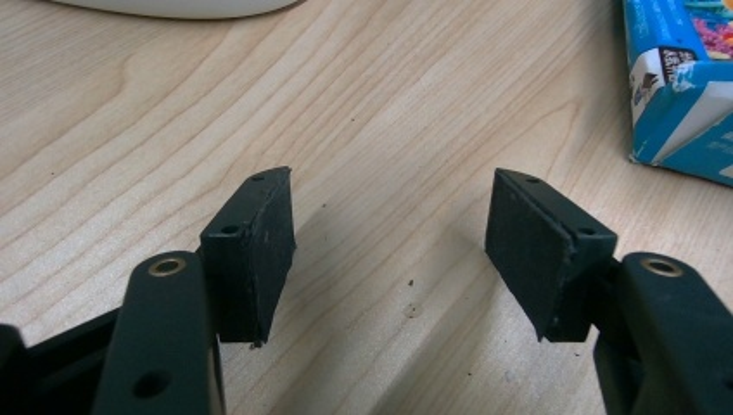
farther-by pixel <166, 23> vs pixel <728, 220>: 3 cm.
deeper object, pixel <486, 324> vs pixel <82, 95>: Pixel <82, 95>.
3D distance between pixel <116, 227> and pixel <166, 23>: 9 cm.
